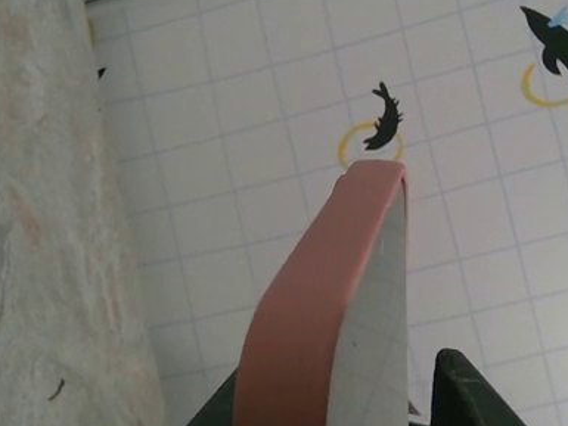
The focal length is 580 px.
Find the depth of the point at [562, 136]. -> Approx. 66.3 cm.
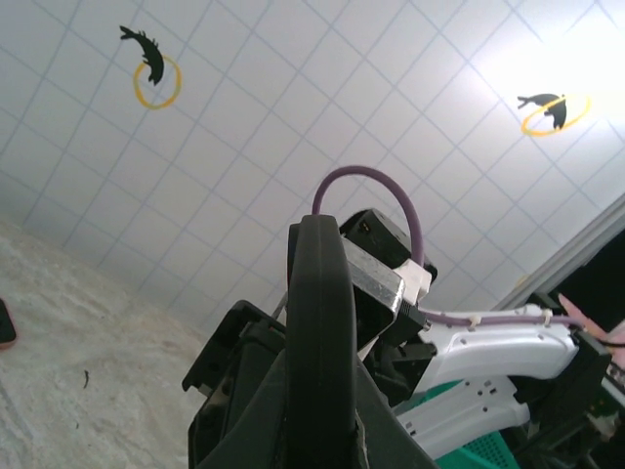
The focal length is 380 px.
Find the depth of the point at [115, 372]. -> Approx. 49.6 cm.
